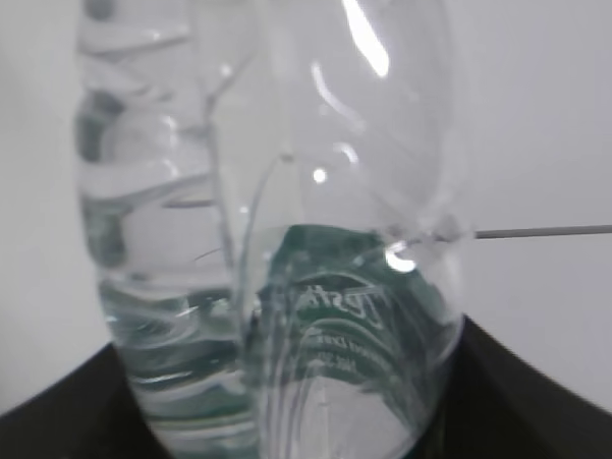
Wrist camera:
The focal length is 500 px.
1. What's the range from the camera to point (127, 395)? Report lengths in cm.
8.0 cm
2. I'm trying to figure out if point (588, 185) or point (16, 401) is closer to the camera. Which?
Point (16, 401)
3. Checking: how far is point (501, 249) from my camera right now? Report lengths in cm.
29.2 cm
